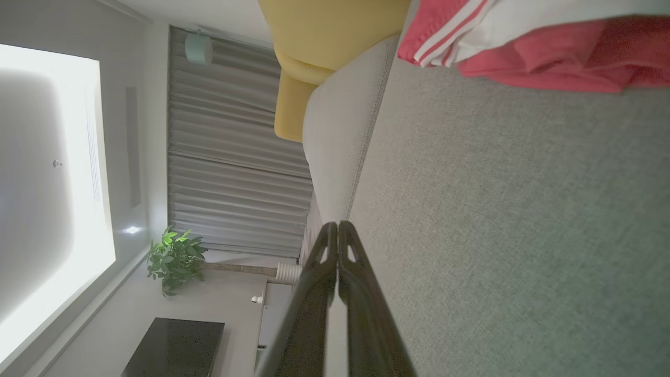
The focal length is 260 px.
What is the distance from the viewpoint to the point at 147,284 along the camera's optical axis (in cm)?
308.9

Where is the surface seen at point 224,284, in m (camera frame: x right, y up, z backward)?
(-1.449, -0.973, -3.363)

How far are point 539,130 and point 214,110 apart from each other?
3723 mm

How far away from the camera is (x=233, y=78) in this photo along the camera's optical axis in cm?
315.2

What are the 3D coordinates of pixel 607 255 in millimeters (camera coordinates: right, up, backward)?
(108, -18, -98)

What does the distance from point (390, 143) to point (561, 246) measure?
0.217 m

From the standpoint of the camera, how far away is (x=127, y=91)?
2.772 m

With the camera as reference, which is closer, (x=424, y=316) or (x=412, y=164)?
(x=424, y=316)

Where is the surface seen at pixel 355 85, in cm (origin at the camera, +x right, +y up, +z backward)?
(5.0, 31.0, -64.0)

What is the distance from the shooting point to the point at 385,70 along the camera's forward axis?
21.10 inches

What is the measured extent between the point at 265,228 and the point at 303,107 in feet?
6.697

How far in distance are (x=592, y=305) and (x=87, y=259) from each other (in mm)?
3970

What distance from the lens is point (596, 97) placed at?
0.108 m

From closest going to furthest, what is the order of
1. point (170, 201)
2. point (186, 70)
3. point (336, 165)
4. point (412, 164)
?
1. point (412, 164)
2. point (336, 165)
3. point (186, 70)
4. point (170, 201)

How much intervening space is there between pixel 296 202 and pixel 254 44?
2072 mm

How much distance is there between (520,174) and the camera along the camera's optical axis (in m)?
0.137

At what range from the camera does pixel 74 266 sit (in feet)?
8.624

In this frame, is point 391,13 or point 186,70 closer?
point 391,13

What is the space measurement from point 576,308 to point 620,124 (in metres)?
0.078

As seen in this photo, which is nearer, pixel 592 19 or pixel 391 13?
pixel 592 19

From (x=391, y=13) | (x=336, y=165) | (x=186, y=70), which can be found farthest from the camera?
(x=186, y=70)

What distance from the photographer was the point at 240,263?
3.788 meters

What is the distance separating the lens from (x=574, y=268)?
10.9 centimetres
